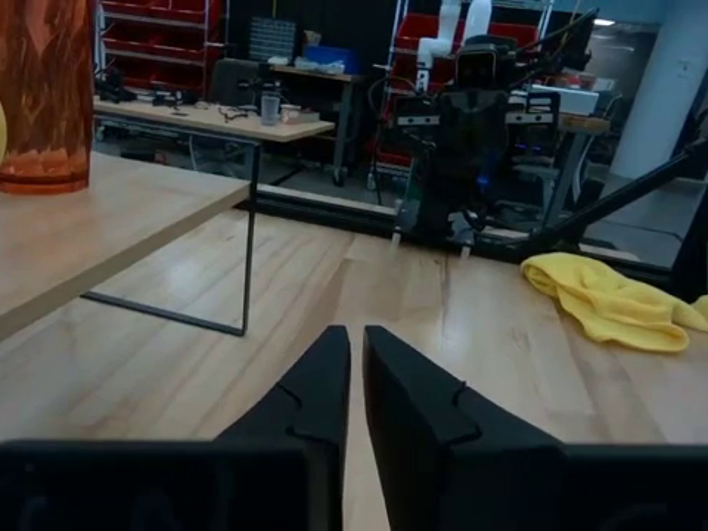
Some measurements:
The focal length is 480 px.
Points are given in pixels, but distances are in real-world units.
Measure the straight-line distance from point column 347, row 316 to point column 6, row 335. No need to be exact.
368 millimeters

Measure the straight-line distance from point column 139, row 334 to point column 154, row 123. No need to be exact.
2170 millimeters

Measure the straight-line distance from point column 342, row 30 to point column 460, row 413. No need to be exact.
4725 millimeters

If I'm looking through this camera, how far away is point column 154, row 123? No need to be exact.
2289 millimeters

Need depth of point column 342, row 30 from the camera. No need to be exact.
4285 millimeters

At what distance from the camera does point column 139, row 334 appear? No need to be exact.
420 millimeters

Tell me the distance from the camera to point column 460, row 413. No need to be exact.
67 millimeters

